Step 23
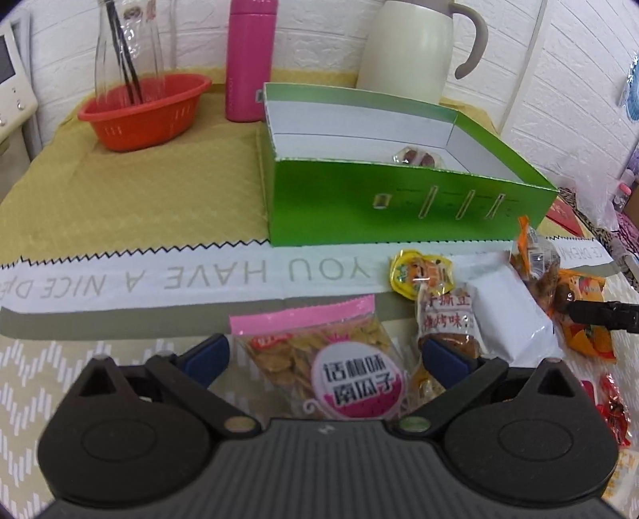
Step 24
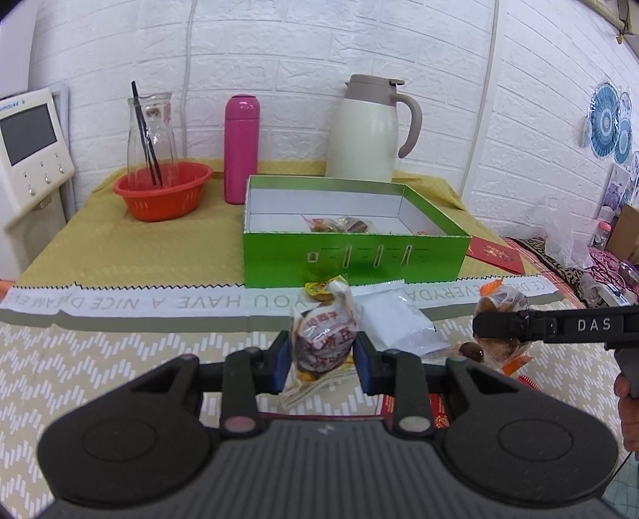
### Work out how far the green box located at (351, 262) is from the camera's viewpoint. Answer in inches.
12.7 inches

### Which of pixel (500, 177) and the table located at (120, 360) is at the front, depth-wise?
the table located at (120, 360)

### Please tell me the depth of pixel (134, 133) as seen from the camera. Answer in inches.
14.0 inches

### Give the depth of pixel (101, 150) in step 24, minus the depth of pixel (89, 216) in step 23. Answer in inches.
10.3 inches

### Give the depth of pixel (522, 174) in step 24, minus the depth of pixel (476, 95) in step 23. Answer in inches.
9.3 inches

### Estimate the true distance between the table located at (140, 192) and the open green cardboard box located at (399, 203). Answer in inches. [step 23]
8.7 inches

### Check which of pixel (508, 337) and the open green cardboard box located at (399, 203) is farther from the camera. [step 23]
the open green cardboard box located at (399, 203)

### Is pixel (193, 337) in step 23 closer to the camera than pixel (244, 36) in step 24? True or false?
true

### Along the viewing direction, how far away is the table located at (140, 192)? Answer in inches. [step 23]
8.8 inches

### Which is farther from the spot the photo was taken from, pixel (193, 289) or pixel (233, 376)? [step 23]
pixel (193, 289)

